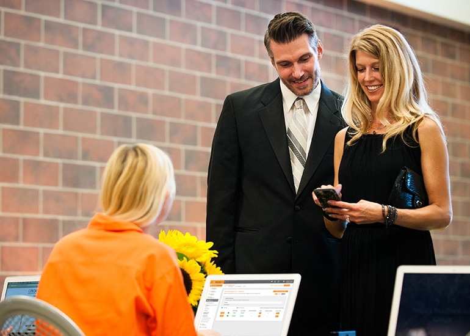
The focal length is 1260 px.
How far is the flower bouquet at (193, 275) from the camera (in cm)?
476.4
